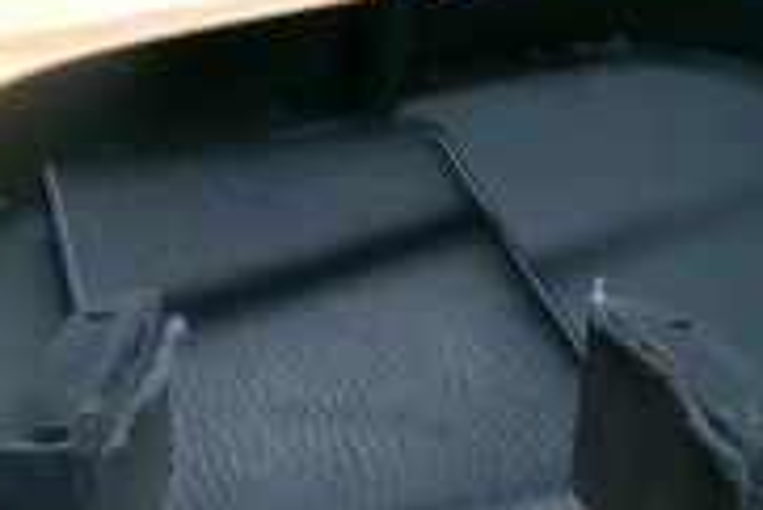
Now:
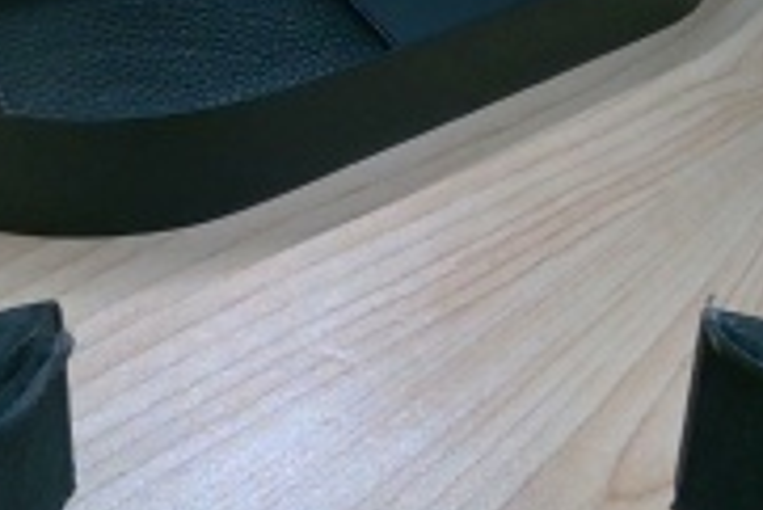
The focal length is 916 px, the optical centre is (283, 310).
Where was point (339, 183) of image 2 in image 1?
out of view
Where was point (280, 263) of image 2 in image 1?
out of view
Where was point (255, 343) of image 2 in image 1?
out of view
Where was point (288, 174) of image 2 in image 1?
out of view
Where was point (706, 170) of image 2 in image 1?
out of view
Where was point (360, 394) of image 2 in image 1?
out of view
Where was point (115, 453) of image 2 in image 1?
out of view
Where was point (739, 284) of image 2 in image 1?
out of view
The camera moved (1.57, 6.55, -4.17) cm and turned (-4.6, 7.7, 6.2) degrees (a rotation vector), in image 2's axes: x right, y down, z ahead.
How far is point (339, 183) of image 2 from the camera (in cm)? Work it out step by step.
Match in image 1: out of view, so can't triangulate
Depth by eye: about 20.8 cm
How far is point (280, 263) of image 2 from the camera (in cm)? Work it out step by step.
Match in image 1: out of view, so can't triangulate
Depth by eye: about 19.0 cm
